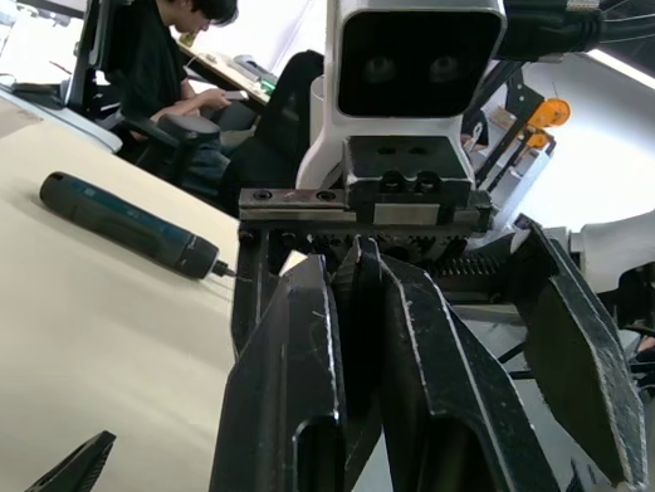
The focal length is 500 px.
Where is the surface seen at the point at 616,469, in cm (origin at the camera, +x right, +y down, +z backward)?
(4.7, 3.6, -8.2)

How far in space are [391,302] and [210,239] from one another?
527 millimetres

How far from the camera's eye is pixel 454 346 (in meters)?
0.07

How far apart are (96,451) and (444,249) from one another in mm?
108

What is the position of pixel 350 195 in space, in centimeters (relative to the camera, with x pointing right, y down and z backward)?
(0.6, -1.4, -13.8)

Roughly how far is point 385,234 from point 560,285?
49mm

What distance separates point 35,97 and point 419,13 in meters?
1.14

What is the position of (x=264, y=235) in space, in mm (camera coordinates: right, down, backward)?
(-18, -3, -144)

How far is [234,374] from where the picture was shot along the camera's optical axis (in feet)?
0.21

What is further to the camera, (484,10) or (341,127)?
(341,127)

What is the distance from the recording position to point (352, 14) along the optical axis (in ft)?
0.37

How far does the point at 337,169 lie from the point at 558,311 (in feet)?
0.25

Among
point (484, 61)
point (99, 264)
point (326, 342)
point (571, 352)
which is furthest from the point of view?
point (99, 264)

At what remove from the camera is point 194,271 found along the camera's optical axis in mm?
486

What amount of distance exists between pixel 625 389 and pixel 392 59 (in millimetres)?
90

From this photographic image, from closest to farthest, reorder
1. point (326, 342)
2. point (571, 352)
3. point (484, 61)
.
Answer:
1. point (326, 342)
2. point (571, 352)
3. point (484, 61)

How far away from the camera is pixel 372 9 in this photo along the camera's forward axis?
0.11 meters

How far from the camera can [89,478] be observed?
12.2 centimetres

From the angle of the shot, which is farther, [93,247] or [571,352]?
[93,247]

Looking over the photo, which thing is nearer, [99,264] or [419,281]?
[419,281]

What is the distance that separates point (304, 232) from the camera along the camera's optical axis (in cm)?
14.5

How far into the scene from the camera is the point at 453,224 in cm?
14.3

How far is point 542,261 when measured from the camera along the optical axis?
13.0 cm
